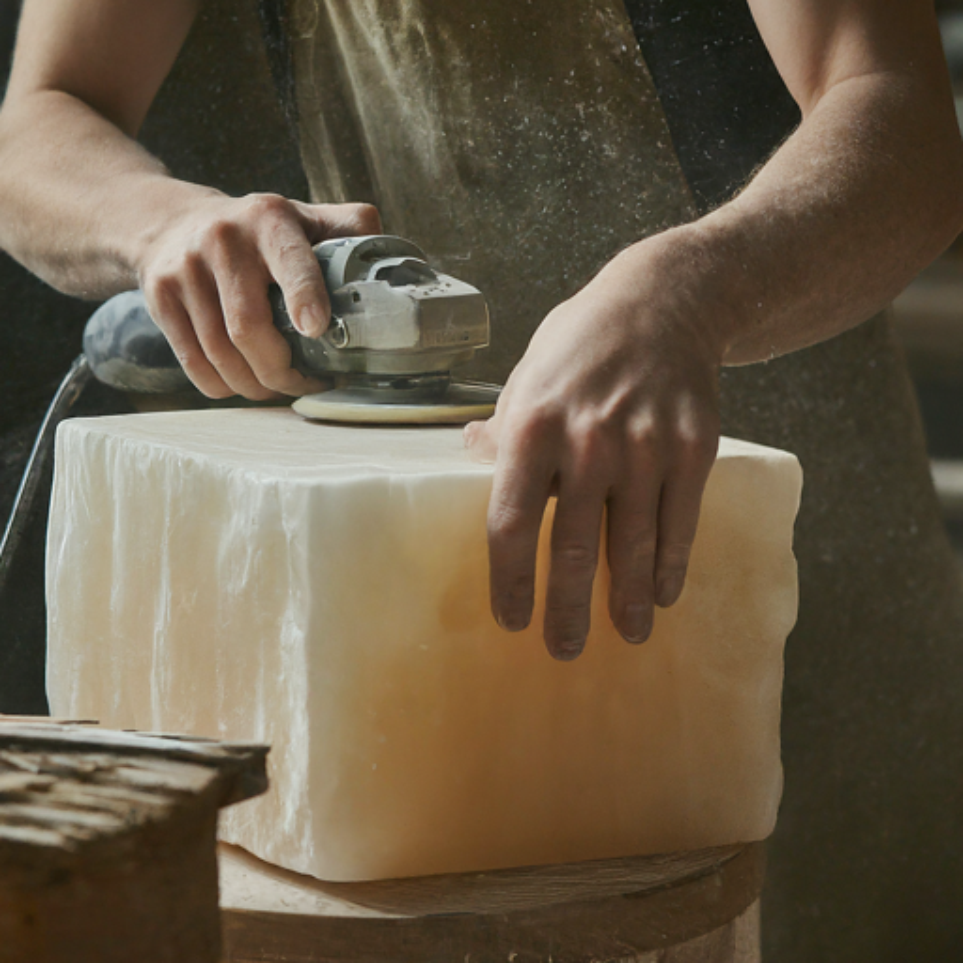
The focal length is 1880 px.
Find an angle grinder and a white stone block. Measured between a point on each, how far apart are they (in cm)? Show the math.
Angle grinder: at (358, 341), depth ≈ 101.0 cm
White stone block: at (409, 647), depth ≈ 87.1 cm
Gap across the image ≈ 15.6 cm
Depth gap = 101.0 - 87.1 = 13.9 cm
Distance = √(gap across the image² + depth gap²) = √(15.6² + 13.9²) = 20.9 cm
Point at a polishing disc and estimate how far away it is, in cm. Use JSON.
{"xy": [401, 407], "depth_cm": 101.9}
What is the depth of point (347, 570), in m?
0.859
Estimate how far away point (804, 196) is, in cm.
101.0
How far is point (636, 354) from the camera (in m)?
0.873
